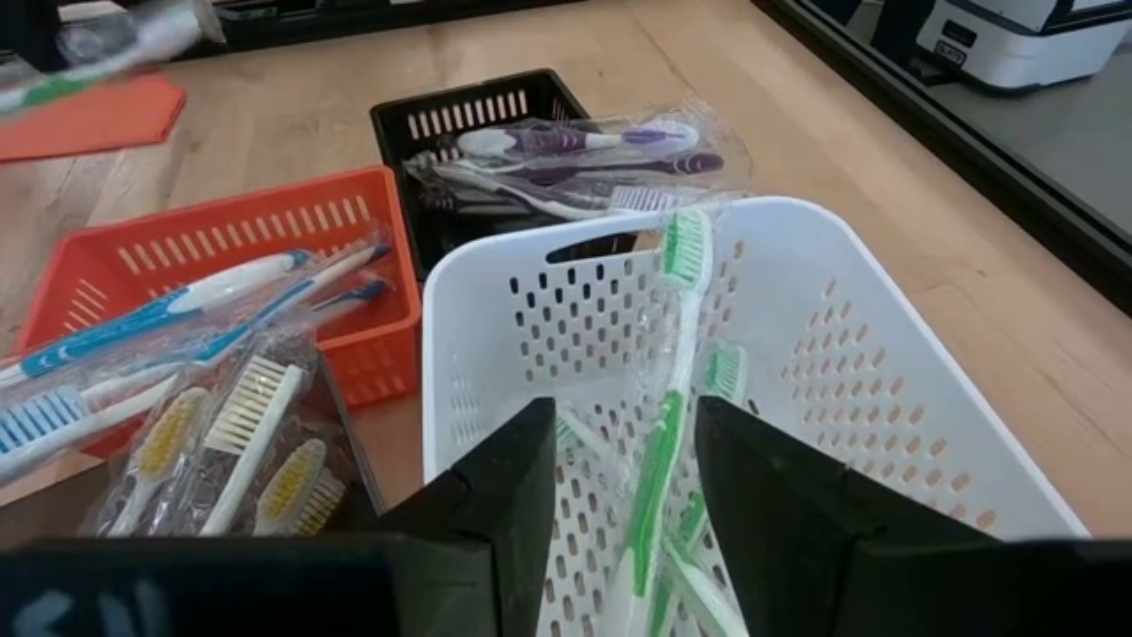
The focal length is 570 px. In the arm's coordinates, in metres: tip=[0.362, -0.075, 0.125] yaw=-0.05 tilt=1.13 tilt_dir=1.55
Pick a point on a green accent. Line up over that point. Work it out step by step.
Green accent: pixel (662, 448)
Spot straight below the gripper: (621, 566)
Offset right in the picture ≈ 0.013 m
Offset up in the picture ≈ 0.032 m
Picture right, in the arm's axes = (cos(yaw), sin(yaw)) = (cos(-0.05), sin(-0.05)) = (0.999, -0.050)
Picture up, in the arm's axes = (-sin(yaw), cos(yaw)) = (0.050, 0.999)
Move = offset right * picture right + offset up * picture up = 0.013 * (0.999, -0.050) + 0.032 * (0.050, 0.999) = (0.015, 0.031) m
Goal = tip + move = (0.362, -0.075) + (0.015, 0.031) = (0.377, -0.044) m
Length of the move = sqrt(0.015^2 + 0.031^2) = 0.034 m
Lined up to begin with (within 0.02 m)? 0.034 >= 0.02, so no
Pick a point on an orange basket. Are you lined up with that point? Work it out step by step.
Orange basket: pixel (119, 264)
Spot straight below the gripper: (621, 566)
Offset right in the picture ≈ -0.232 m
Offset up in the picture ≈ 0.145 m
Picture right, in the arm's axes = (cos(yaw), sin(yaw)) = (cos(-0.05), sin(-0.05)) = (0.999, -0.050)
Picture up, in the arm's axes = (-sin(yaw), cos(yaw)) = (0.050, 0.999)
Move = offset right * picture right + offset up * picture up = -0.232 * (0.999, -0.050) + 0.145 * (0.050, 0.999) = (-0.225, 0.156) m
Goal = tip + move = (0.362, -0.075) + (-0.225, 0.156) = (0.137, 0.081) m
Length of the move = sqrt((-0.225)^2 + 0.156^2) = 0.274 m
Lined up (within 0.02 m)? 0.274 >= 0.02, so no
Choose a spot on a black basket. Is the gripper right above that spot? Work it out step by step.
Black basket: pixel (418, 122)
Spot straight below the gripper: (621, 566)
Offset right in the picture ≈ -0.106 m
Offset up in the picture ≈ 0.258 m
Picture right, in the arm's axes = (cos(yaw), sin(yaw)) = (cos(-0.05), sin(-0.05)) = (0.999, -0.050)
Picture up, in the arm's axes = (-sin(yaw), cos(yaw)) = (0.050, 0.999)
Move = offset right * picture right + offset up * picture up = -0.106 * (0.999, -0.050) + 0.258 * (0.050, 0.999) = (-0.093, 0.263) m
Goal = tip + move = (0.362, -0.075) + (-0.093, 0.263) = (0.269, 0.188) m
Length of the move = sqrt((-0.093)^2 + 0.263^2) = 0.279 m
Lined up (within 0.02 m)? 0.279 >= 0.02, so no
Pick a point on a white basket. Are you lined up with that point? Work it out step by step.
White basket: pixel (858, 386)
Spot straight below the gripper: (621, 566)
Offset right in the picture ≈ 0.086 m
Offset up in the picture ≈ 0.060 m
Picture right, in the arm's axes = (cos(yaw), sin(yaw)) = (cos(-0.05), sin(-0.05)) = (0.999, -0.050)
Picture up, in the arm's axes = (-sin(yaw), cos(yaw)) = (0.050, 0.999)
Move = offset right * picture right + offset up * picture up = 0.086 * (0.999, -0.050) + 0.060 * (0.050, 0.999) = (0.089, 0.056) m
Goal = tip + move = (0.362, -0.075) + (0.089, 0.056) = (0.451, -0.019) m
Length of the move = sqrt(0.089^2 + 0.056^2) = 0.105 m
Lined up (within 0.02 m)? 0.105 >= 0.02, so no
